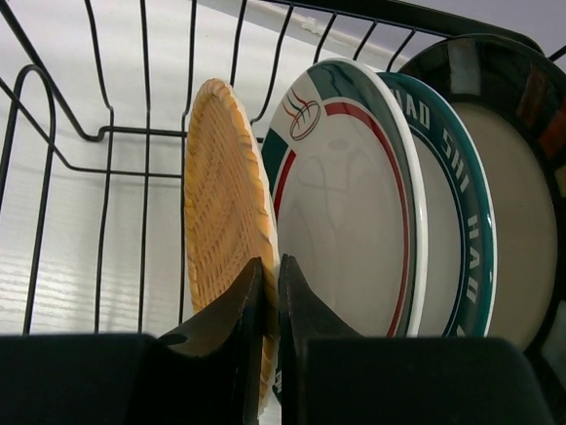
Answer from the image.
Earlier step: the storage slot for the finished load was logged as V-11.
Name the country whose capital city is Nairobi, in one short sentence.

Nairobi is the capital of Kenya.

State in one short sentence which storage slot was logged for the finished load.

The storage slot logged for the finished load was V-11.

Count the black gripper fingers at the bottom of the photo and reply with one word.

Two

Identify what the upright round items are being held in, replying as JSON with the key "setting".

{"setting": "black wire rack"}

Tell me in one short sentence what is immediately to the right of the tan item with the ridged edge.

A white plate with red and green on its rim is immediately to the right of the tan item.

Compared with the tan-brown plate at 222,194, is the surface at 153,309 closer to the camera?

No.

